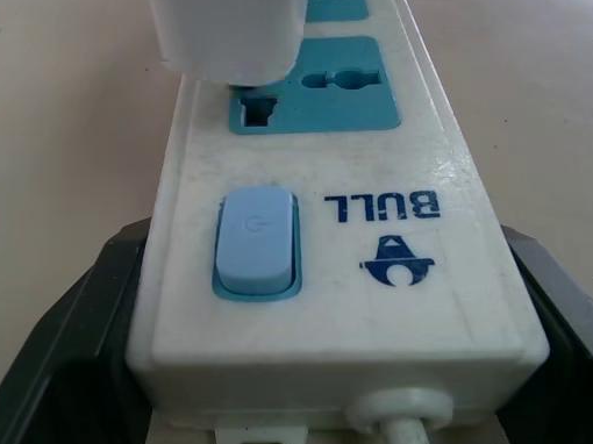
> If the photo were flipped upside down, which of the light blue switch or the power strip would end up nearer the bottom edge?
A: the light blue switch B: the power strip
A
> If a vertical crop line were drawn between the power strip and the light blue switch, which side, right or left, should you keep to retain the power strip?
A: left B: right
B
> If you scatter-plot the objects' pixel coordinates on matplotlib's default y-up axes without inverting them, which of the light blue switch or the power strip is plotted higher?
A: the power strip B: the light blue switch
A
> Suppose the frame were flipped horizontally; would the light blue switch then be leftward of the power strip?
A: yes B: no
B
